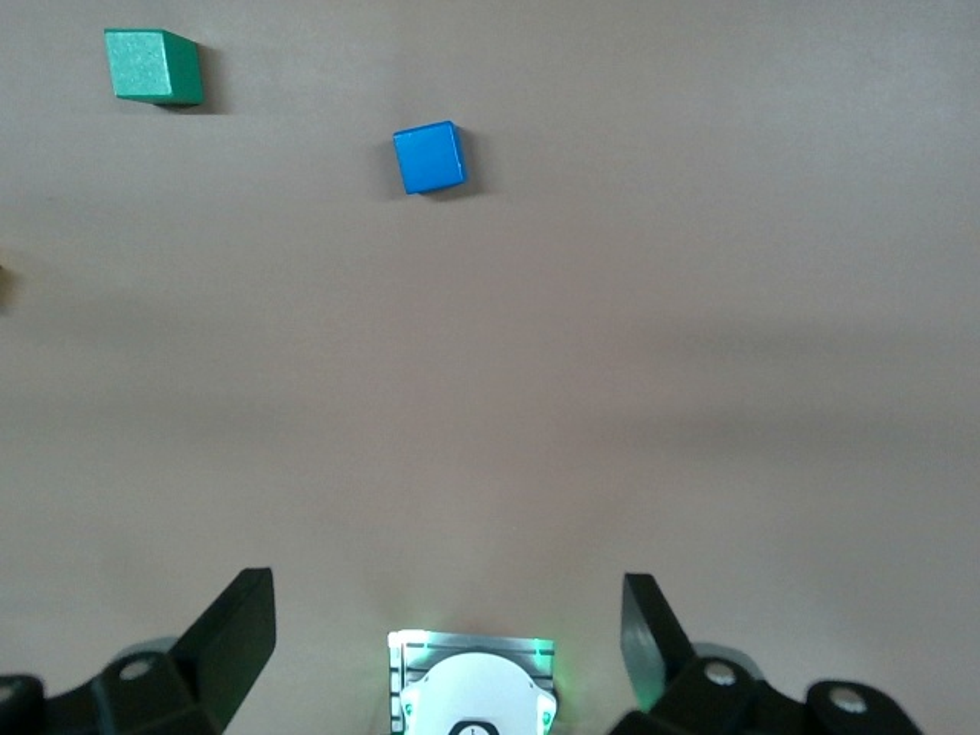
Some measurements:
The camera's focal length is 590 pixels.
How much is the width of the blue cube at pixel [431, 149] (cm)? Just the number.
5.1
